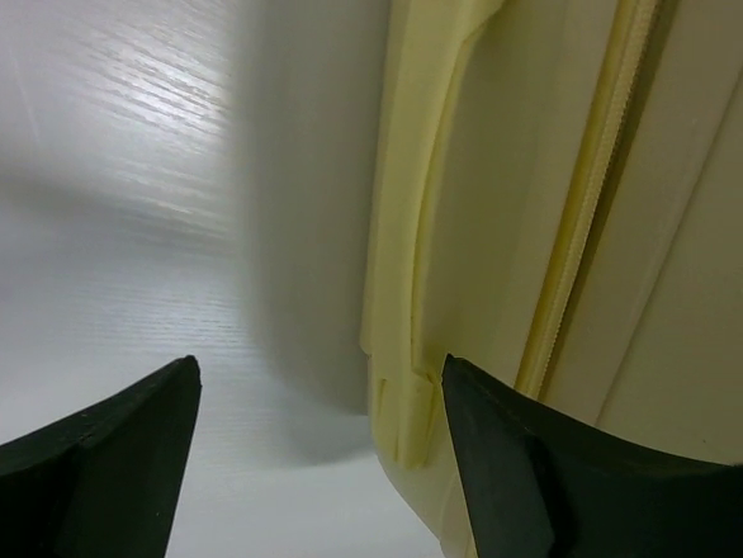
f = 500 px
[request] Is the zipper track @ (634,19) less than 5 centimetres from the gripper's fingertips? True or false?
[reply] false
